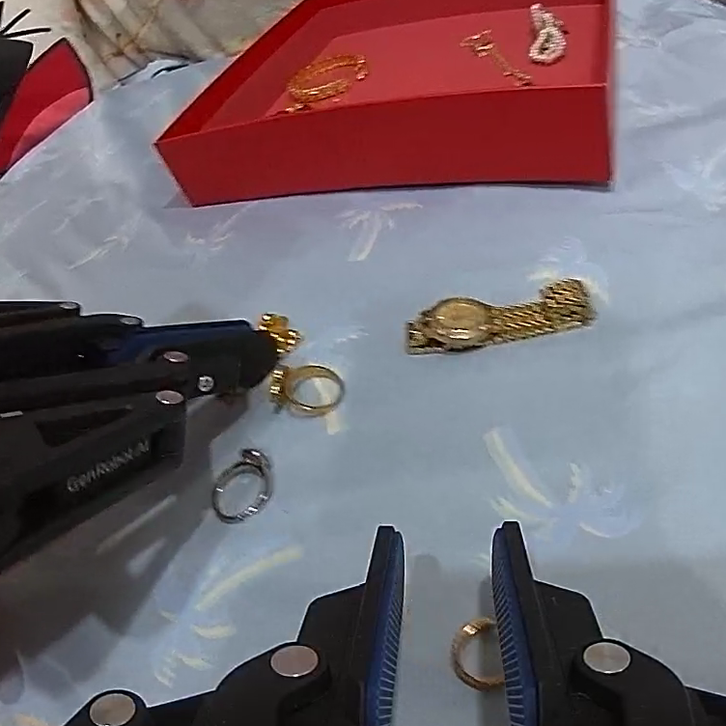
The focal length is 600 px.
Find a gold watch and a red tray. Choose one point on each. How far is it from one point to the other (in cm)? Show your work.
Gold watch: pixel (456, 322), depth ≈ 20.2 cm
Red tray: pixel (434, 113), depth ≈ 23.8 cm
Offset across the image ≈ 9.8 cm
Depth offset = 23.8 - 20.2 = 3.6 cm
Total distance = √(offset across the image² + depth offset²) = √(9.8² + 3.6²) = 10.4 cm
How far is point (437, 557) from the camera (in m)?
0.153
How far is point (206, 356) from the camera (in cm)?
17.4
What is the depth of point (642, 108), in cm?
29.8
